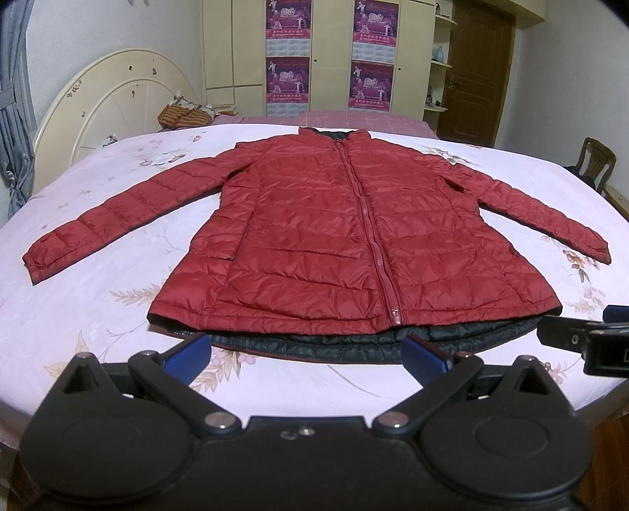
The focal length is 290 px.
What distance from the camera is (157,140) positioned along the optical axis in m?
0.672

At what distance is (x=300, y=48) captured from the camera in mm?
1871

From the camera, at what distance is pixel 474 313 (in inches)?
9.70

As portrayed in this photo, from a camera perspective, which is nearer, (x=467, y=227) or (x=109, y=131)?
(x=467, y=227)

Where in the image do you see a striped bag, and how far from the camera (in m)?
(186,120), 1.543 m

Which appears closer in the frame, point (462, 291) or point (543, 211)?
point (462, 291)

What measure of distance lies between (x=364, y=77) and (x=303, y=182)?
2.210m

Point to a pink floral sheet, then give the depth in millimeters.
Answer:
[98,314], 247 millimeters

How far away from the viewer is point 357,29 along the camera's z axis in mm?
1743

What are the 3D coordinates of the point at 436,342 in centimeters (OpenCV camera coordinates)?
(11.0, 6.3, 23.1)

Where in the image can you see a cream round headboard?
(117, 102)

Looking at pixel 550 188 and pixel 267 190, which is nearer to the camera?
pixel 267 190

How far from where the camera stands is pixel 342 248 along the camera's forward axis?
0.310 m

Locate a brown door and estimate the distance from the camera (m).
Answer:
(479,70), 2.125 m

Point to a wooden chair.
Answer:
[593, 163]

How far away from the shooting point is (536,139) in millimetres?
2011

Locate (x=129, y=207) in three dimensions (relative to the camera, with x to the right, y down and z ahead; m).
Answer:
(-0.279, -0.096, 0.393)

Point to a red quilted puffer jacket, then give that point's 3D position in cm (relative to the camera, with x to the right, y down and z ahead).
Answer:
(314, 232), at (0.7, -4.3, 34.4)

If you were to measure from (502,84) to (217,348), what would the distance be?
3.543 meters

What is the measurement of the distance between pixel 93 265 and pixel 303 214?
279 mm

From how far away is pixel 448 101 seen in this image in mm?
2409

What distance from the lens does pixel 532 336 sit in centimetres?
24.2
